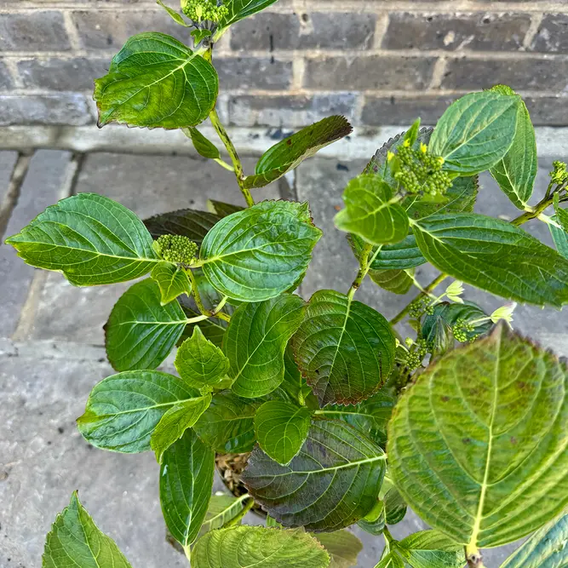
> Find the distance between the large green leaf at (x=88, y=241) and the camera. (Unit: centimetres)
63.0 centimetres.
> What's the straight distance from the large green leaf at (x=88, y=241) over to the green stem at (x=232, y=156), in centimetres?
14.4 centimetres.
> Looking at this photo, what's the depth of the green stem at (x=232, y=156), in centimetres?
67.4 centimetres.
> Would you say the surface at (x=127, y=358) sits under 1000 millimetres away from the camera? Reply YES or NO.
YES.
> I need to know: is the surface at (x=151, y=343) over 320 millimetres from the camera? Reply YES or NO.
YES.
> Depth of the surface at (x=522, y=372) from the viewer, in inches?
17.8 inches.
